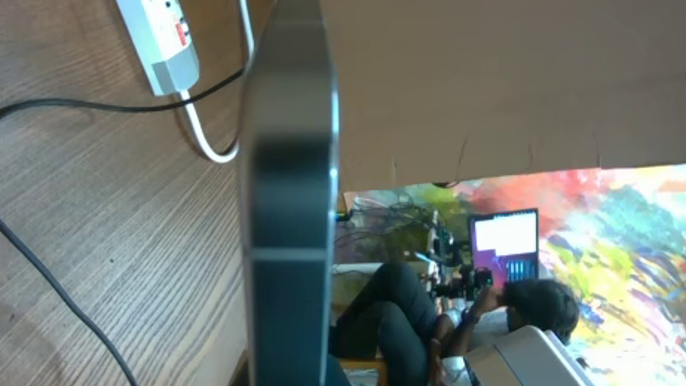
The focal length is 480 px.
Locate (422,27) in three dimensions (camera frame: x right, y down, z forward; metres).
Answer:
(0.116, -0.247, 0.743)

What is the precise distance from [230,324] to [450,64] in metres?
0.512

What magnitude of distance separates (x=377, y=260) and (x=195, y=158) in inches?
78.91

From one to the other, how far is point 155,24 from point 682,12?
2.239ft

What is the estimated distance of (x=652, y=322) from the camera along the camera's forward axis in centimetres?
258.9

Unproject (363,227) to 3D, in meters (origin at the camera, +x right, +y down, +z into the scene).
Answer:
(0.093, 0.176, 2.424)

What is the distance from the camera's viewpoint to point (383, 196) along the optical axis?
2.431 meters

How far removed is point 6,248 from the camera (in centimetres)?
26.9

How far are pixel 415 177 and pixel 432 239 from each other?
1.479 m

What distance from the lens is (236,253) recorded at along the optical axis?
0.537 metres

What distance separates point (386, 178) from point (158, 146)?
533 mm

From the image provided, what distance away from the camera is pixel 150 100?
409mm

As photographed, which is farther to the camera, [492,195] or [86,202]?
[492,195]

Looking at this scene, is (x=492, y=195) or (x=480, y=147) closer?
(x=480, y=147)

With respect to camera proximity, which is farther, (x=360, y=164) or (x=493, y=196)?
(x=493, y=196)

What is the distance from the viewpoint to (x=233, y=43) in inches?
22.15

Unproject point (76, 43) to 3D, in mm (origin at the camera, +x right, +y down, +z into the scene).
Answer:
(-193, -108, 332)

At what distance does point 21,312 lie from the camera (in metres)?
0.275

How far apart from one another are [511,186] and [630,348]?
3.689 ft

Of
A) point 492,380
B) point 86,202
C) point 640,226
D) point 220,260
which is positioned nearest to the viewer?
point 492,380

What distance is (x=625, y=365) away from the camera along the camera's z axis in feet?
8.877

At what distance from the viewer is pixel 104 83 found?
357 mm

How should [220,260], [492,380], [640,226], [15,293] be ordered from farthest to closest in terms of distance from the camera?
[640,226]
[220,260]
[15,293]
[492,380]
